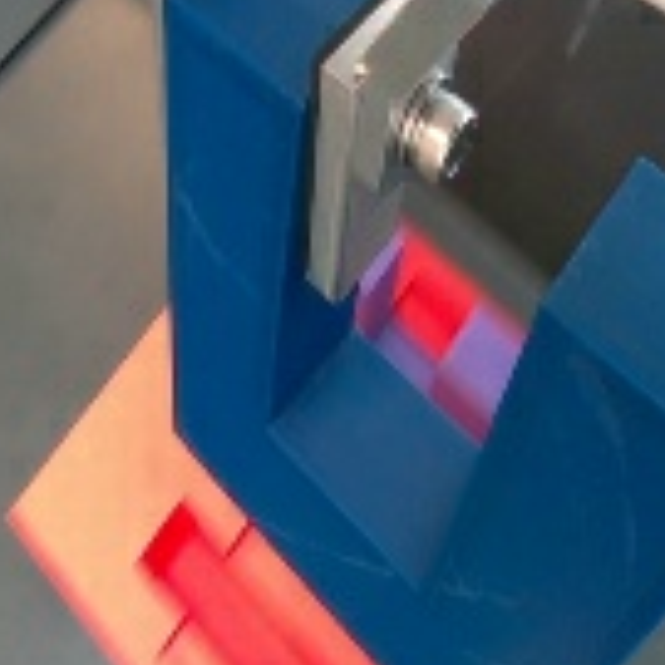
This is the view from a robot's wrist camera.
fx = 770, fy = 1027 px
Quick one: depth of pixel <647, 130>? No need to be exact. Say it as you would aloud.
four hundred eight millimetres
Quick one: depth of pixel <588, 445>? No need to be exact. Say it as you would aloud.
one hundred seven millimetres
Quick one: depth of pixel <568, 662>? No need to be exact. Say it as you would aloud.
one hundred thirty-one millimetres
Quick one: depth of pixel <41, 258>? No need to be exact. Say it as you would aloud.
four hundred eighty millimetres
Quick one: depth of pixel <628, 406>? No need to be exact. Say it as you would aloud.
one hundred millimetres
Quick one: depth of pixel <421, 637>? No need to be exact. Say it as you would aloud.
one hundred fifty-nine millimetres
